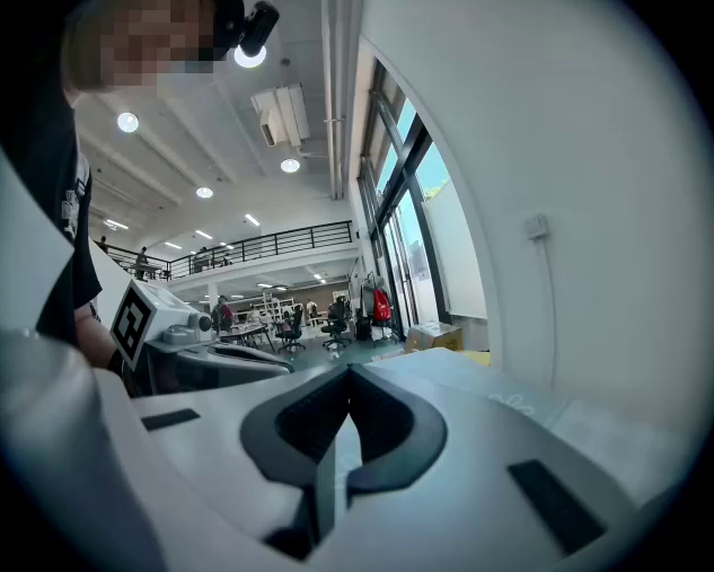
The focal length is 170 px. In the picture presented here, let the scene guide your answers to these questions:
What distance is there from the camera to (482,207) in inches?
28.52

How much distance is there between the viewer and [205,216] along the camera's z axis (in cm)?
444.2

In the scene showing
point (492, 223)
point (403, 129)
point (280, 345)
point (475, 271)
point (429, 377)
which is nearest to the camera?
point (429, 377)

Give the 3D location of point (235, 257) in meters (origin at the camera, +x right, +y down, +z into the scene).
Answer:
(-4.120, -0.940, 4.966)

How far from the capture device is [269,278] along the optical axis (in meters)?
5.293

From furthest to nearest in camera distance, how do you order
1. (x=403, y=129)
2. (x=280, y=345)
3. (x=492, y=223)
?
1. (x=280, y=345)
2. (x=403, y=129)
3. (x=492, y=223)

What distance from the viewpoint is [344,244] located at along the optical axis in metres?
5.239

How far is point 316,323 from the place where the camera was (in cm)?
525.9

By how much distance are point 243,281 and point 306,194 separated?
11.953ft

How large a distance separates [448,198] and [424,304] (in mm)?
1377

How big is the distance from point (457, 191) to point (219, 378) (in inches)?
47.81

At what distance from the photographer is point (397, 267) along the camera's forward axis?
3081mm

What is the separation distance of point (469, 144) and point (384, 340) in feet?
11.640

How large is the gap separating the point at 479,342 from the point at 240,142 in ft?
20.816

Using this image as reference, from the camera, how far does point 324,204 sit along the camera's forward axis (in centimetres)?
527.4

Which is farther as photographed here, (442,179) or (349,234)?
(349,234)

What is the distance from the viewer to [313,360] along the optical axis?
10.483ft

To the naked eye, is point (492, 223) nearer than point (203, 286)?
Yes

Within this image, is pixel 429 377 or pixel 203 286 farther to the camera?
pixel 203 286

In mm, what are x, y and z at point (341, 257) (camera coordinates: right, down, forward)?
(-492, -880, 5222)

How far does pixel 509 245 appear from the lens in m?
0.619

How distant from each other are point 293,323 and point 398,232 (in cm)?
308.7

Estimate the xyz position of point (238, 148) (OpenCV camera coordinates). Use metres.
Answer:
(-3.203, -3.730, 3.231)
